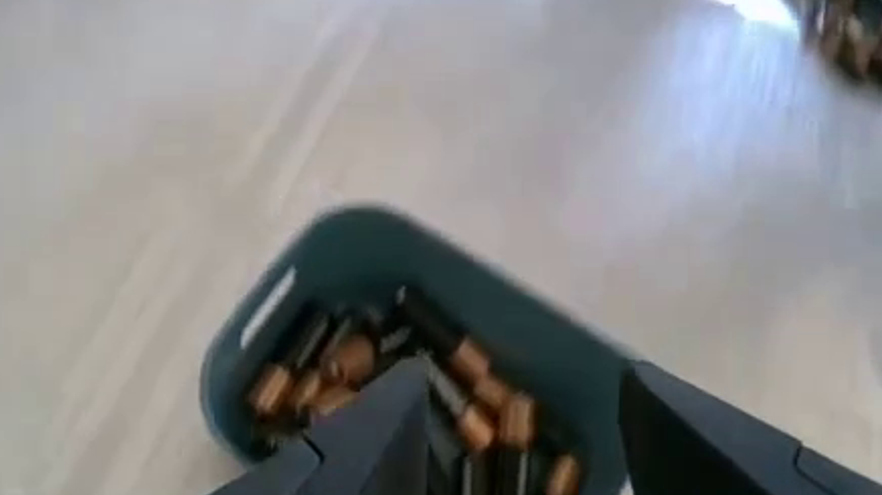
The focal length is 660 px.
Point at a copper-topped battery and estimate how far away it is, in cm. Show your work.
Location: (456, 350)
Endpoints: (398, 291), (483, 377)
Span in the image = √((483 - 398)² + (377 - 291)²) = 121 px
Actual span ≈ 4.9 cm
Depth = focal length · actual span / span in the image = 660 · 4.9 / 121 = 26.7 cm
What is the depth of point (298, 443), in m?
0.07
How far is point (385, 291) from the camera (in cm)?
26.4
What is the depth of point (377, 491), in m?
0.07
